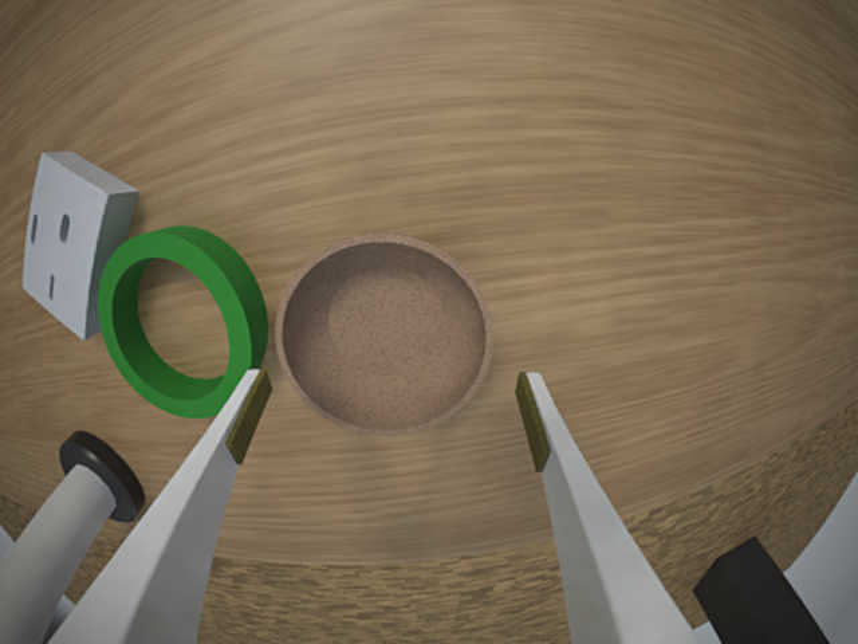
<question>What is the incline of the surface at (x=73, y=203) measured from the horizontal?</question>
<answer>0 degrees</answer>
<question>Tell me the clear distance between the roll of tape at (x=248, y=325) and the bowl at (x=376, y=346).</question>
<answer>15 mm</answer>
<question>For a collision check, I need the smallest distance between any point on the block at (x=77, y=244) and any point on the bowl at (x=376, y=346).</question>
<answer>107 mm</answer>
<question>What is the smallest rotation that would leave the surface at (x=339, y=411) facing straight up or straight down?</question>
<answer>81 degrees</answer>
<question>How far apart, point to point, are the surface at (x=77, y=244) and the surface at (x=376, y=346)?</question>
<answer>173 mm</answer>
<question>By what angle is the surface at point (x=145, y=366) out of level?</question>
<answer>90 degrees</answer>
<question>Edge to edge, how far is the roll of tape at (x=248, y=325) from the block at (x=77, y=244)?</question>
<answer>6 mm</answer>
